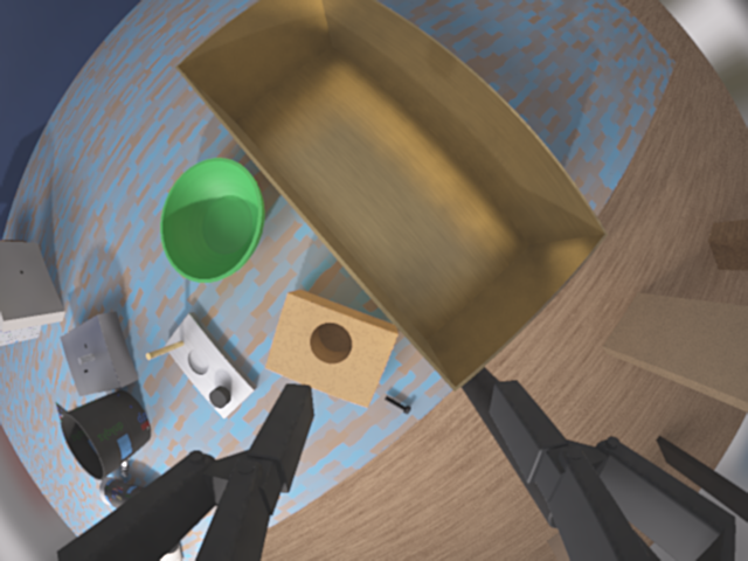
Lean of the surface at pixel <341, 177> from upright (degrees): 90 deg
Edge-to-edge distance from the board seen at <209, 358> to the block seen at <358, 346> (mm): 42 millimeters
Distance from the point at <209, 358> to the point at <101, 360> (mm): 163 millimeters
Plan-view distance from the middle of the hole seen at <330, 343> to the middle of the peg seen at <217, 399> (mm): 136 millimeters
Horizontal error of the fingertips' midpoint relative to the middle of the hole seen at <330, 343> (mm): 48 millimeters
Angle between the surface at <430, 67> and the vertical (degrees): 0 deg
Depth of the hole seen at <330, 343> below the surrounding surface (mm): 34 millimeters
